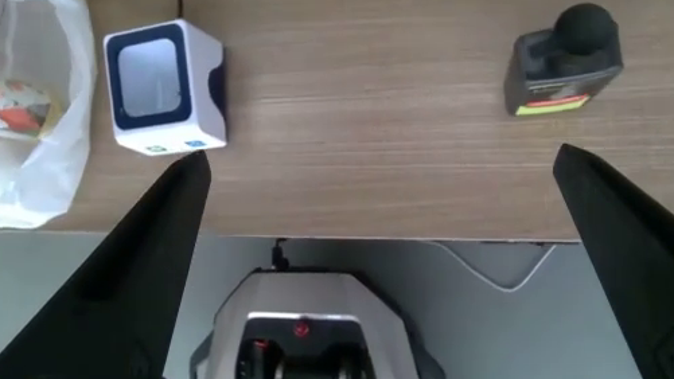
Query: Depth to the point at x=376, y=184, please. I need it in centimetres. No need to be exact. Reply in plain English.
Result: The distance between the lens and the point at x=376, y=184 is 35 cm.
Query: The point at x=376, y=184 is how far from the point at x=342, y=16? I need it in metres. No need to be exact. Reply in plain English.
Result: Between the point at x=342, y=16 and the point at x=376, y=184, the distance is 0.15 m.
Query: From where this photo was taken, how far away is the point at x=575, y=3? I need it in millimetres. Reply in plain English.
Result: The distance between the lens and the point at x=575, y=3 is 324 mm.
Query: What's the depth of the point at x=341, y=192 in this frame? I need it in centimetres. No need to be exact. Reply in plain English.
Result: Looking through the camera, the point at x=341, y=192 is about 36 cm away.
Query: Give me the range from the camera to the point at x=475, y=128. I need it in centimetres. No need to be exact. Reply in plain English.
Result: Relative to the camera, the point at x=475, y=128 sits at a depth of 33 cm.
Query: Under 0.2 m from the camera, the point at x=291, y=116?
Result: no
